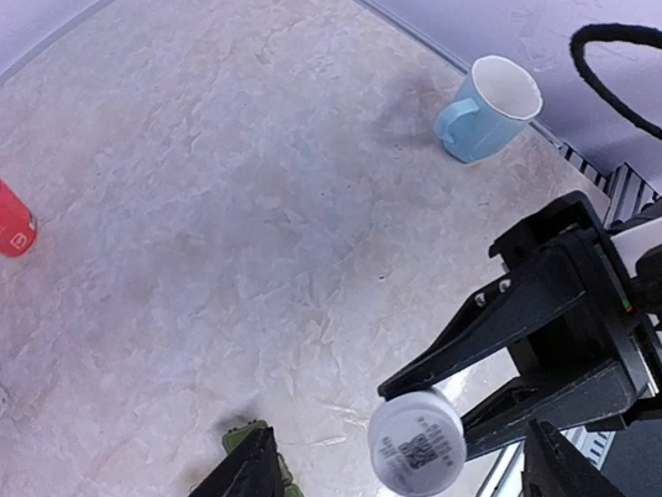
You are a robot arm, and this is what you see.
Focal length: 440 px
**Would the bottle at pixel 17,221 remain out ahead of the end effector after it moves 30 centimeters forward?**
No.

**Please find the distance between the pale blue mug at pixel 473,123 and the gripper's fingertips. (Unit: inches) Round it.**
15 inches in a straight line.

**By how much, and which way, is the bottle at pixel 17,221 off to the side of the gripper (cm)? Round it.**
About 34 centimeters left.

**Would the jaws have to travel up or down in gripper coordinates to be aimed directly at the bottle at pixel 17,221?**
Move the gripper down.

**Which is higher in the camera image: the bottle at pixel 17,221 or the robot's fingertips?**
The bottle at pixel 17,221 is higher in the camera image.

